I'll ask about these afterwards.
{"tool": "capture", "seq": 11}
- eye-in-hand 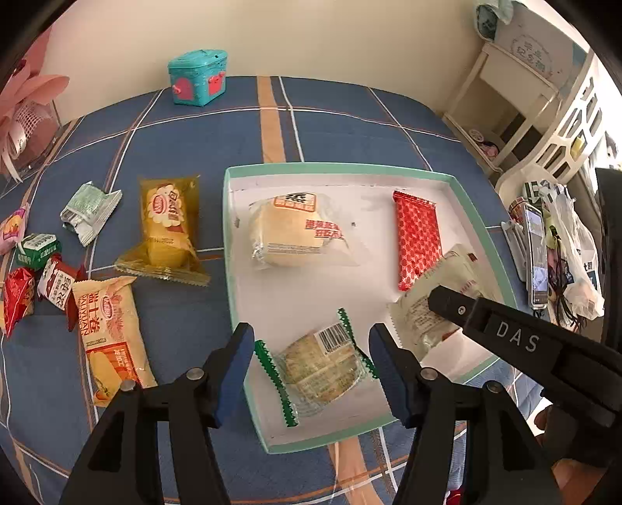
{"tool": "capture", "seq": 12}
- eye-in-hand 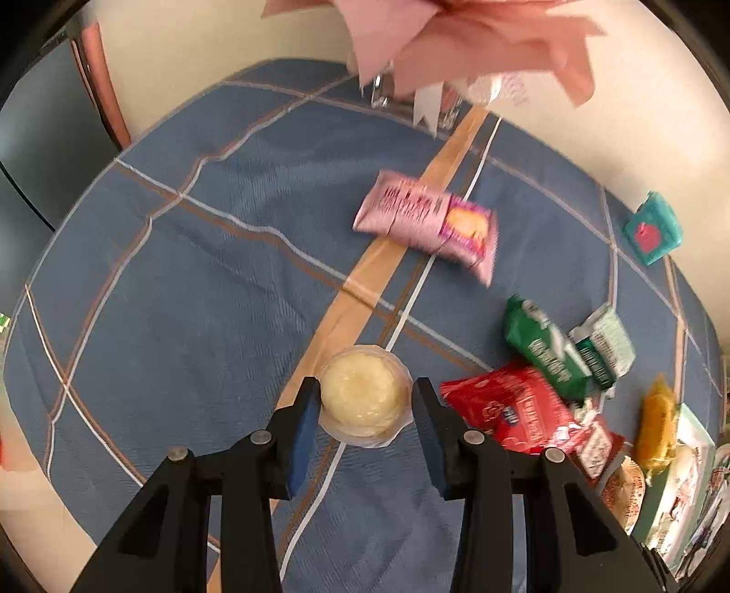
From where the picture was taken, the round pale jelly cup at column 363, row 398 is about 10.2 cm away.
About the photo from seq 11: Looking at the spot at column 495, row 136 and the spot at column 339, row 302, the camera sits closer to the spot at column 339, row 302.
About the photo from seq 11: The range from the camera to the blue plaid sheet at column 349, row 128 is 31.0 cm.
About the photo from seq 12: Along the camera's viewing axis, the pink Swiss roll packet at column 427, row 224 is 17.6 cm out.
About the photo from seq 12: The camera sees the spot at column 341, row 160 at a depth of 23.4 cm.
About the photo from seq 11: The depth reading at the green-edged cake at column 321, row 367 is 14.9 cm.
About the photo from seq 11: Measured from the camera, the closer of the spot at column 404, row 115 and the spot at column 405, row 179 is the spot at column 405, row 179.
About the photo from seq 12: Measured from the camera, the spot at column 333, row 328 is 17.6 cm away.
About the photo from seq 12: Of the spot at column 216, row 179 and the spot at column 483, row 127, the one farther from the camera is the spot at column 483, row 127.
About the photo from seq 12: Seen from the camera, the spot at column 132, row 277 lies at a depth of 17.3 cm.
